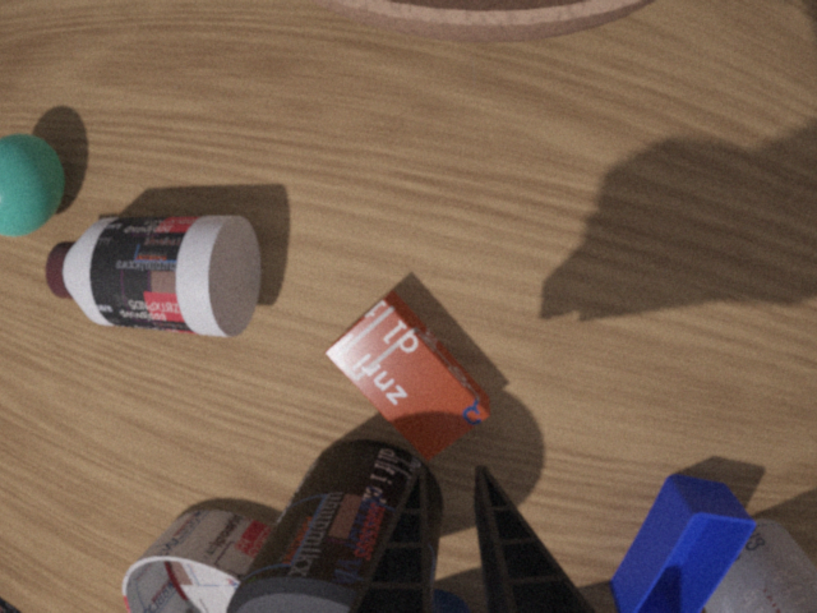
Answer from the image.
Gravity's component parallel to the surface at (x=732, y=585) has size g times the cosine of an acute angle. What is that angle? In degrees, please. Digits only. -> 0
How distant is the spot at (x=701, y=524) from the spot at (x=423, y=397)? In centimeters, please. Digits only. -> 17.9
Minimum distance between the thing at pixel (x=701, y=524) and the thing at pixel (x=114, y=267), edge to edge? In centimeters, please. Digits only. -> 22.3
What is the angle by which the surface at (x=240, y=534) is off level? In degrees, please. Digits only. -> 88
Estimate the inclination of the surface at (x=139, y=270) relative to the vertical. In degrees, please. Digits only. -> 78
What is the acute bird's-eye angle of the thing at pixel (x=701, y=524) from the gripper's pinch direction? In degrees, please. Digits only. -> 75
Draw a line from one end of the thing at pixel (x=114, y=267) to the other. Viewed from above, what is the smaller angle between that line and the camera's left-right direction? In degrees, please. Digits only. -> 2
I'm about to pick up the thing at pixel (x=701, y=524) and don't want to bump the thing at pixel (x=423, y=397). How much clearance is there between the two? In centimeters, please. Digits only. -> 10.8
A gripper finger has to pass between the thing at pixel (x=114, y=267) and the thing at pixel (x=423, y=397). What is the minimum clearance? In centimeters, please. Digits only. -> 3.9
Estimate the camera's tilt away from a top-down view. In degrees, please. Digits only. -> 14
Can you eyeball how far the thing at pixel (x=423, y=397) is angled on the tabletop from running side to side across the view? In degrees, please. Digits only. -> 48
